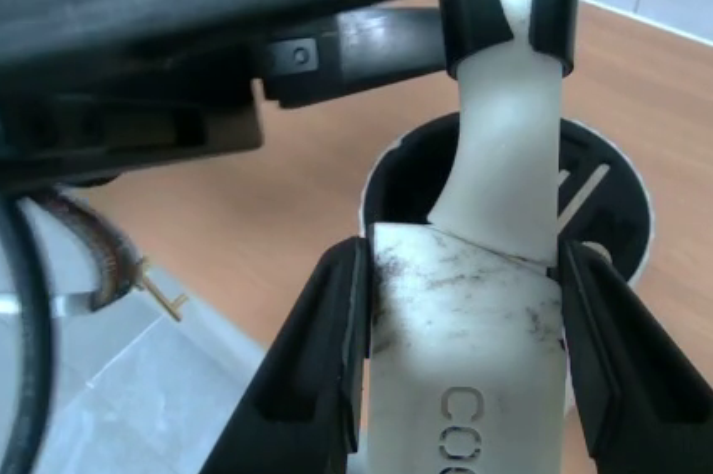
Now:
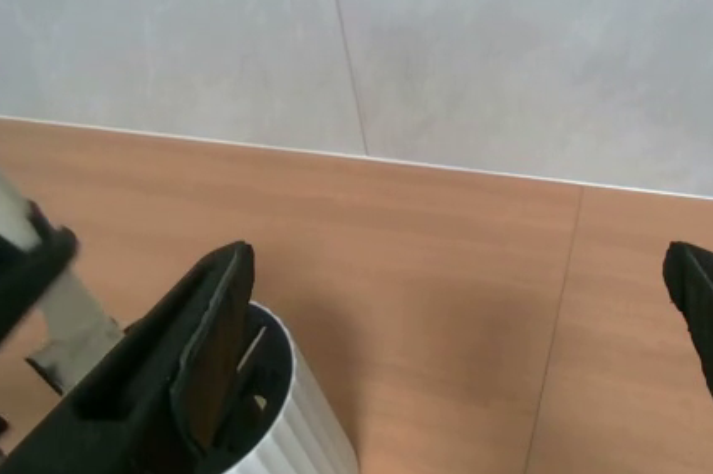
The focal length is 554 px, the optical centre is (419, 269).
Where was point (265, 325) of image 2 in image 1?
[609, 163]
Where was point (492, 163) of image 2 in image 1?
out of view
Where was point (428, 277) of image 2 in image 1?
[693, 173]
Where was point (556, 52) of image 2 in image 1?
out of view
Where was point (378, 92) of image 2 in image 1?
out of view
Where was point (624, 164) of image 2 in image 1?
out of view
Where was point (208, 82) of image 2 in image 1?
out of view
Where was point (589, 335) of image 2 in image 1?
out of view
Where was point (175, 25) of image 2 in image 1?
out of view
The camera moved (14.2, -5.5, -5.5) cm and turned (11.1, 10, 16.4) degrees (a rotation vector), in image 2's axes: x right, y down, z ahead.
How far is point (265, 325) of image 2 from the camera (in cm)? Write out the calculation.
Match in image 1: (609, 163)
Lens distortion: small
With the camera's turn undone = (609, 163) rotated by (-11.1, -10, -16.4) degrees = (484, 240)
Disparity in x = 484 − 265 = 219 px
Pixels from centre = 484 − 419 = 65 px
Depth = (focal length × move right − pixels from centre × move ahead) / disparity = (554 × 14.2 − 65 × (-5.5)) / 219 = (7866.8 − (-357.5)) / 219 = 8224.3 / 219 = 37.6 cm
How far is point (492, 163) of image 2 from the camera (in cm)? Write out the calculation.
Match in image 1: out of view, so can't triangulate
Depth by eye ≈ 78.8 cm
